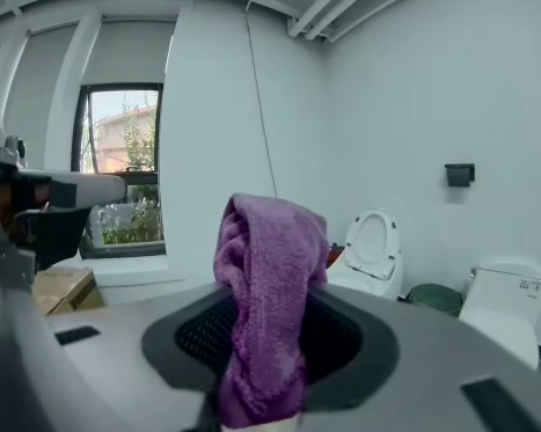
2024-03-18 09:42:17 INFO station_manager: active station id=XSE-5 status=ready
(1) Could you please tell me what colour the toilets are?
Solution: White
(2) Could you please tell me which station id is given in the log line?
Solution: XSE-5
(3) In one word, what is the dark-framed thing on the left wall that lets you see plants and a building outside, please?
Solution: Window
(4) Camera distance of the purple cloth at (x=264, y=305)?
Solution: 3.3 inches
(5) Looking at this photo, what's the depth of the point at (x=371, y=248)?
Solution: 40.7 inches
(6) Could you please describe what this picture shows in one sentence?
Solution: A purple cloth is held up close to the camera in a pale-walled room with white toilets, a window and a cardboard box in the background.
